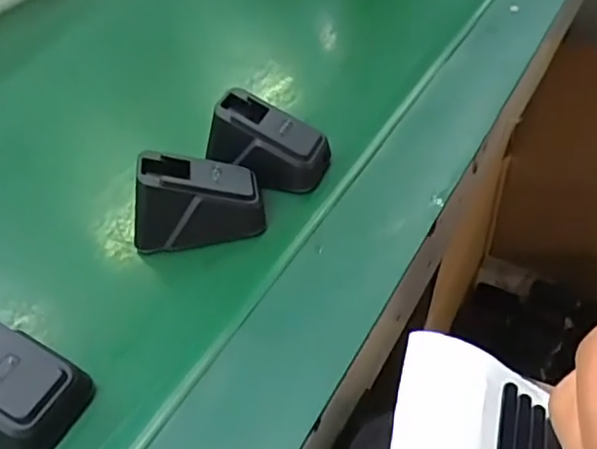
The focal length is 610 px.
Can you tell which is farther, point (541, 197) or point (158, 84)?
point (158, 84)

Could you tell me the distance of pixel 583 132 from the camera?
0.753m

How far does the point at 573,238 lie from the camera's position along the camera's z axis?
894 mm

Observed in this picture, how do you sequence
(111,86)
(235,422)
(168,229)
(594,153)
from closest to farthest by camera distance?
(235,422) < (168,229) < (594,153) < (111,86)

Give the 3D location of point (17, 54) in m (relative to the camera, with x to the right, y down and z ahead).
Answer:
(-0.793, -0.479, 1.722)

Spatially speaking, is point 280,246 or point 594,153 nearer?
point 280,246

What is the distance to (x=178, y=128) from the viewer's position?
1.992m

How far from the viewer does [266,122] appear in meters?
0.347

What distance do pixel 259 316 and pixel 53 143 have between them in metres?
1.838

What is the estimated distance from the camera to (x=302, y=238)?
32.1 cm

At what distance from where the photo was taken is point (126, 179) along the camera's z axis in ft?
6.674

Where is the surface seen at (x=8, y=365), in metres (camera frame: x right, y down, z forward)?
(-0.115, 0.056, 0.242)

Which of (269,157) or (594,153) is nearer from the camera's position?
(269,157)

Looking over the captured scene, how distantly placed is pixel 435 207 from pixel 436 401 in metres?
0.114

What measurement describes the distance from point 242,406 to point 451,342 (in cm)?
8.9

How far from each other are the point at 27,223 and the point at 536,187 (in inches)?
67.87

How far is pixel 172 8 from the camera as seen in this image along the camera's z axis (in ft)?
5.254

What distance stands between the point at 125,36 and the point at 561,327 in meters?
1.358

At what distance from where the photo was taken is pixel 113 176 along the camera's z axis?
2.043 meters

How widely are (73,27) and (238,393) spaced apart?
5.405 feet

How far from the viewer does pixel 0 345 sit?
0.807ft

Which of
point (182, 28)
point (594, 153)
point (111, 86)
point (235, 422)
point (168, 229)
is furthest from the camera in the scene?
point (111, 86)

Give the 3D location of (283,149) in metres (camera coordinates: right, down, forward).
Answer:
(-0.008, -0.041, 0.340)
